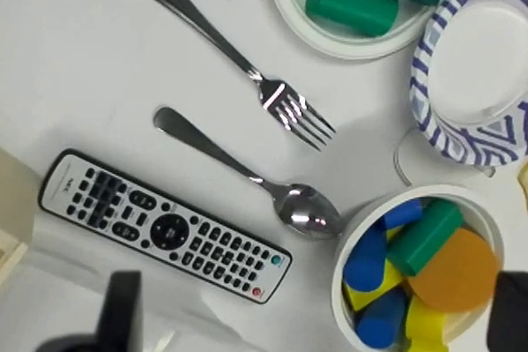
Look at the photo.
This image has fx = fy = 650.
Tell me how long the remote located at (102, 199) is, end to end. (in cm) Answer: 20.4cm
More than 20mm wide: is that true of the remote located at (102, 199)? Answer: yes
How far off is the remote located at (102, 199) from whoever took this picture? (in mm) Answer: 466mm
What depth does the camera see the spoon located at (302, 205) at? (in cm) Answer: 51.2cm
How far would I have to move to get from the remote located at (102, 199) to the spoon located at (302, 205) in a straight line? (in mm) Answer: 159mm
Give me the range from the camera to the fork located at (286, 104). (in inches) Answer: 19.2in
